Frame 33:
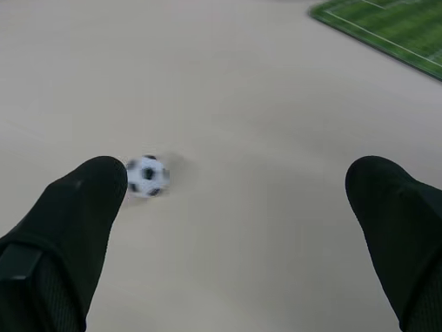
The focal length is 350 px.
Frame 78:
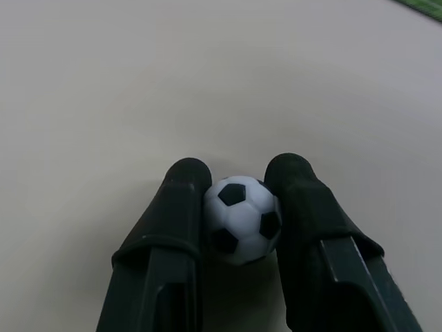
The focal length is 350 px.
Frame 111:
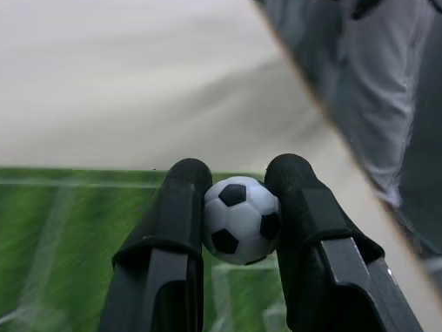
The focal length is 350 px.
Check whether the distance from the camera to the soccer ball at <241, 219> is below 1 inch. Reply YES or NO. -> NO
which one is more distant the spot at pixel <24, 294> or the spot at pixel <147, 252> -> the spot at pixel <24, 294>
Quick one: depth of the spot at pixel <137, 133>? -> 8.8 inches
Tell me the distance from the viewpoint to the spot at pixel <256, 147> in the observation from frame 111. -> 8.8 inches
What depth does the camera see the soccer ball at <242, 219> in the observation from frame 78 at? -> 3.0 inches
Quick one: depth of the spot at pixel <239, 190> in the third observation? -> 3.2 inches
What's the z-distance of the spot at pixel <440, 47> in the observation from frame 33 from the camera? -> 10.7 inches
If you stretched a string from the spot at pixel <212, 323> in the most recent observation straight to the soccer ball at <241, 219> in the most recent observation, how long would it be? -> 2.9 inches
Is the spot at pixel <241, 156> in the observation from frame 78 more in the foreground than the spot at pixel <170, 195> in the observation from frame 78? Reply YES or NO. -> NO
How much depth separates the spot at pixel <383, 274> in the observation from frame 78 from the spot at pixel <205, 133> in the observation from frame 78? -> 2.3 inches
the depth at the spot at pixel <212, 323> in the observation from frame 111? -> 5.3 inches
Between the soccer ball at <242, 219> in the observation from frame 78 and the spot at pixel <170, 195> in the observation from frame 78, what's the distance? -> 0.7 inches
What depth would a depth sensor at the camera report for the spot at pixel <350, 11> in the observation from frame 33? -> 12.6 inches
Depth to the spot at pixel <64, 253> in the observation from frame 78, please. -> 3.4 inches
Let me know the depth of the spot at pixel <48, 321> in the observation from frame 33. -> 2.5 inches
